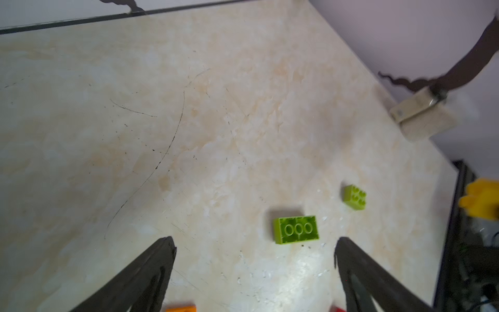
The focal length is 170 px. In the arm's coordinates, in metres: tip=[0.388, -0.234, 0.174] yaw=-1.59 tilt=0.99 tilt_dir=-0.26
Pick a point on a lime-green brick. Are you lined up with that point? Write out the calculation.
Lime-green brick: at (297, 229)
Going straight down, the gripper lands at: (209, 246)
Error right in the picture: about 0.123 m
Error up in the picture: about 0.021 m
Picture right, in the arm's axes = (cos(yaw), sin(yaw)) = (cos(-1.59), sin(-1.59)) = (-0.019, -1.000)
Picture up, in the arm's axes = (-sin(yaw), cos(yaw)) = (1.000, -0.019)
Move = error right * picture right + error up * picture up = 0.123 * (-0.019, -1.000) + 0.021 * (1.000, -0.019) = (0.019, -0.123) m
Target = tip + move = (0.388, -0.234) + (0.019, -0.123) = (0.407, -0.357) m
Length of the move = sqrt(0.019^2 + (-0.123)^2) = 0.124 m
Lined up (within 0.02 m)? 0.124 >= 0.02, so no
